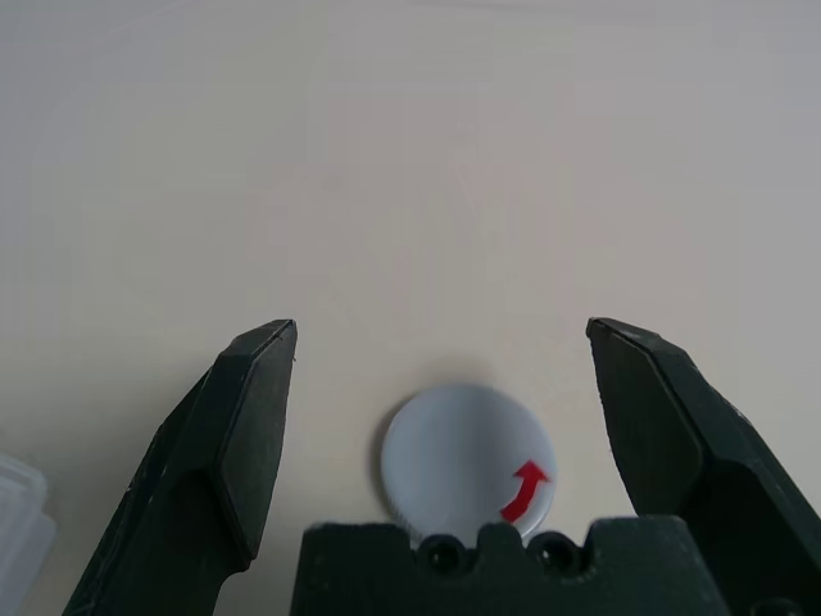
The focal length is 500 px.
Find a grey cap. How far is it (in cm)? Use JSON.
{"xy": [467, 460], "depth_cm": 15.0}
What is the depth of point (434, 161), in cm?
24.3
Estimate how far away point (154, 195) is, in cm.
22.4
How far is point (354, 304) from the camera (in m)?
0.188
